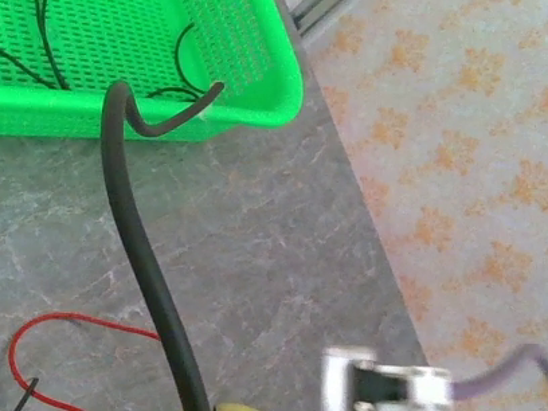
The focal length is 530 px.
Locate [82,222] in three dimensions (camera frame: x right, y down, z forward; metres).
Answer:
(-0.144, 0.012, 0.384)

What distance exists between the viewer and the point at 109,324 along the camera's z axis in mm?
364

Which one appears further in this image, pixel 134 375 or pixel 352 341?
pixel 352 341

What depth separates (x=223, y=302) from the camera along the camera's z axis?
1.459ft

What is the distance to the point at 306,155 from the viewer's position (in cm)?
61.6

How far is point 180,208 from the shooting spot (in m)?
0.46

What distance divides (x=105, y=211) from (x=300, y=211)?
8.93 inches

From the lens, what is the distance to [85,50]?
447mm

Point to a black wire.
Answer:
(141, 251)

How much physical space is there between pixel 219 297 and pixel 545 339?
37.0 centimetres

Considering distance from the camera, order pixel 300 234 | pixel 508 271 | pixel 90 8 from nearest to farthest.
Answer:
pixel 90 8
pixel 300 234
pixel 508 271

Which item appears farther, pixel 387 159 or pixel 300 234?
pixel 387 159

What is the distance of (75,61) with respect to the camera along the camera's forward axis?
1.428ft

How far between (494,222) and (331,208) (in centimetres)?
18.5

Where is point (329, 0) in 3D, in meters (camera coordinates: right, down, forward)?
(0.072, -0.272, 0.732)

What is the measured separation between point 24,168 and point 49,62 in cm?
10.0

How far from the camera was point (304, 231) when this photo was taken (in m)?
0.56

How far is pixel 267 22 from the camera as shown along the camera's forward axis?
49.4 centimetres
